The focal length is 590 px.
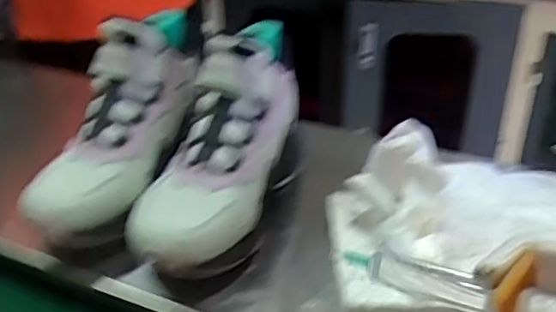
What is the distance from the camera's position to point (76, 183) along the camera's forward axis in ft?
1.36

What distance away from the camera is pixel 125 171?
17.12 inches

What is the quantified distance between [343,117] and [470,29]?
0.56 metres

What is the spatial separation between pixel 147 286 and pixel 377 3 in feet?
3.94

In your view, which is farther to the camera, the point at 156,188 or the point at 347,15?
the point at 347,15

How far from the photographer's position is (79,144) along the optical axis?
0.45 metres

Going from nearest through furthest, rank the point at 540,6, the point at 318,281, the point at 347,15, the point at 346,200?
the point at 318,281
the point at 346,200
the point at 540,6
the point at 347,15

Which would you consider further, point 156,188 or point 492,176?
point 492,176

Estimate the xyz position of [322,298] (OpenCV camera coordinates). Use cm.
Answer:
(2.9, 9.5, 38.8)

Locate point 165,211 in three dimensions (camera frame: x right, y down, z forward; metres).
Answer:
(-0.076, 0.037, 0.392)

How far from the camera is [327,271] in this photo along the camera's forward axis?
0.40m

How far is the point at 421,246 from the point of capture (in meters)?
0.39

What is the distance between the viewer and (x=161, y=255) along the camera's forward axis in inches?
14.98

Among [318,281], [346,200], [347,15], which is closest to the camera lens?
[318,281]

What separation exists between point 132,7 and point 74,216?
79.6 cm

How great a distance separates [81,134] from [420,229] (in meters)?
0.27

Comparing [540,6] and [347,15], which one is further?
[347,15]

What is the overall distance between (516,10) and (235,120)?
1160 millimetres

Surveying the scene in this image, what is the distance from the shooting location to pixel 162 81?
1.549 feet

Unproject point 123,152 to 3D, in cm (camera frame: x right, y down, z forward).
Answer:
(-11.7, -0.3, 44.4)

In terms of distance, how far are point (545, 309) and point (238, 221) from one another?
20.9 cm

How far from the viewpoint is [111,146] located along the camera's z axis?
1.461ft

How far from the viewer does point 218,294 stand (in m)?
0.41
